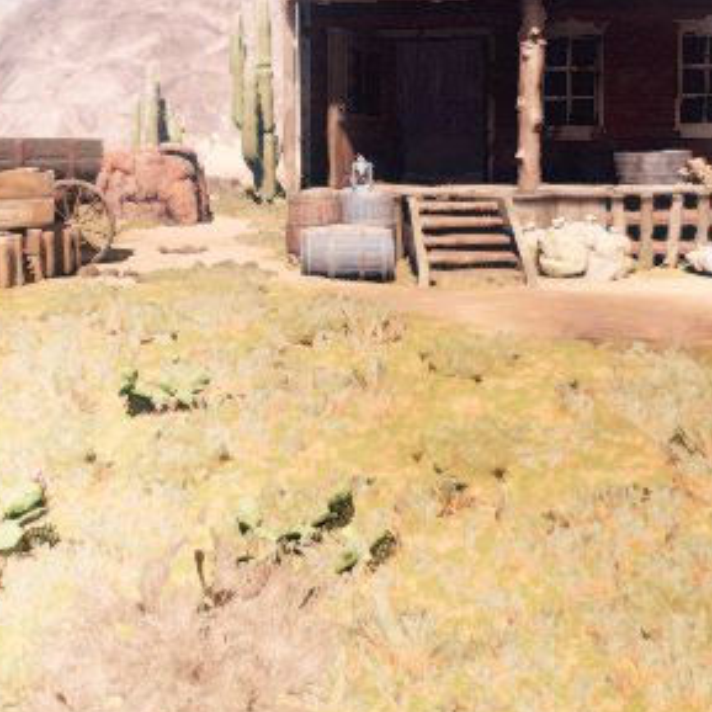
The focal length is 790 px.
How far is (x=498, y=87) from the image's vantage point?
459 inches

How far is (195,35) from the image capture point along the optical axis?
40189 mm

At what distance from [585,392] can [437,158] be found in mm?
14677

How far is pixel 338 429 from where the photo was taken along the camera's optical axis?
5.56 metres

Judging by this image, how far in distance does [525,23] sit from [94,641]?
878 centimetres

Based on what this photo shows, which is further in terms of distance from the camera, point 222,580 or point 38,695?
point 222,580

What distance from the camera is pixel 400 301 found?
7.70 m

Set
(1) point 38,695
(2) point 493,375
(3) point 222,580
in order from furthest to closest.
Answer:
(2) point 493,375
(3) point 222,580
(1) point 38,695

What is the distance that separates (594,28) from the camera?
1144cm

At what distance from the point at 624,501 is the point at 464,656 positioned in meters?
1.39

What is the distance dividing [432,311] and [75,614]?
4.31 metres

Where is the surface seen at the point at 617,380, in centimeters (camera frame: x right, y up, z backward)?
(182, -12, -588)

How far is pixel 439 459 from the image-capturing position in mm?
5314

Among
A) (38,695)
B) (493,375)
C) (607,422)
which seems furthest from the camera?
(493,375)

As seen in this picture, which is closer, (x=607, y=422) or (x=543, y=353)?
(x=607, y=422)

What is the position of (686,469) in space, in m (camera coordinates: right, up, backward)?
(1.89, -0.60, -4.95)

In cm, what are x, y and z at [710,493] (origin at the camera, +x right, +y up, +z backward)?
(198, -73, -488)

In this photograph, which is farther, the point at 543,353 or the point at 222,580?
the point at 543,353

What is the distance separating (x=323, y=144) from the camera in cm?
1177

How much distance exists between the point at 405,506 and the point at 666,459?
1667mm

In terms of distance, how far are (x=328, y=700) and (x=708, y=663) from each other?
1665mm

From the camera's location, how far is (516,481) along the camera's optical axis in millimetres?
5063

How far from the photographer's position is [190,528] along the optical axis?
15.7 ft
